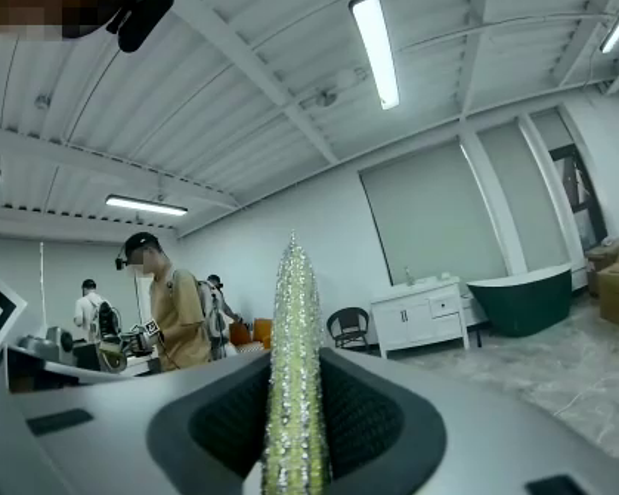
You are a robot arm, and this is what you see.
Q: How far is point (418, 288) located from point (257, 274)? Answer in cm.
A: About 256.9cm apart.
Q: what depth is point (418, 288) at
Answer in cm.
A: It's about 232.0cm away.
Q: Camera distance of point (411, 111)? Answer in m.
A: 2.504m or so.
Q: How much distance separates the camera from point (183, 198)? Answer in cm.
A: 342.5cm.
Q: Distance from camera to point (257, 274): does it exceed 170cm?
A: yep
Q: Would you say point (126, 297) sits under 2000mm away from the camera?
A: nope
